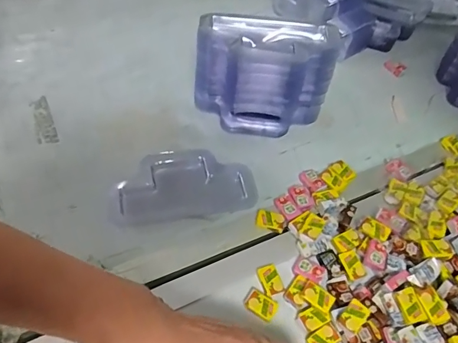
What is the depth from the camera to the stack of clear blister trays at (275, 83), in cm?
44.6
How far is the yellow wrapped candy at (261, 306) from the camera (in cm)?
34.8
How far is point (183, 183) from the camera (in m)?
0.405
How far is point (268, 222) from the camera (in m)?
0.394
